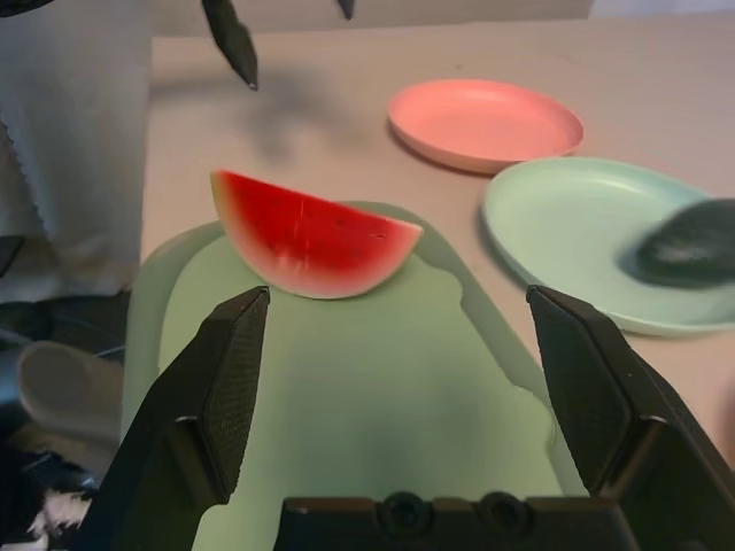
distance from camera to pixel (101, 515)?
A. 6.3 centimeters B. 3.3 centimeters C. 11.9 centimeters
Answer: A.
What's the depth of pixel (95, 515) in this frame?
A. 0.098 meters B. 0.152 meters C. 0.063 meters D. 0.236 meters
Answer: C.
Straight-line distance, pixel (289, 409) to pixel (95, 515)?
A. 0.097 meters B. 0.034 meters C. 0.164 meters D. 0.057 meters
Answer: C.
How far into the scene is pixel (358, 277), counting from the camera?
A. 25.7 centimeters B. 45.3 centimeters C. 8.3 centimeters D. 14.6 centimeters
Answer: A.
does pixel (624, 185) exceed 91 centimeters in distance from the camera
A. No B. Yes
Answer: A.
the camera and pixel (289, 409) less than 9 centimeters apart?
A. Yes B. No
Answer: B.
